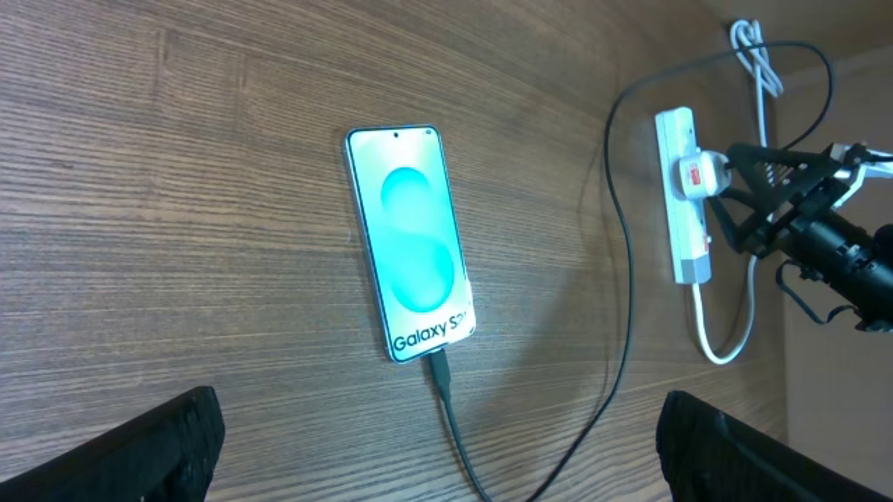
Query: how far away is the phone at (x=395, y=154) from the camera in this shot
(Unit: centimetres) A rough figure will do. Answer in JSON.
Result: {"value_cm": 28}
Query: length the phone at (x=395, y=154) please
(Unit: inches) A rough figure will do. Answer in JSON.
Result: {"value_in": 6}
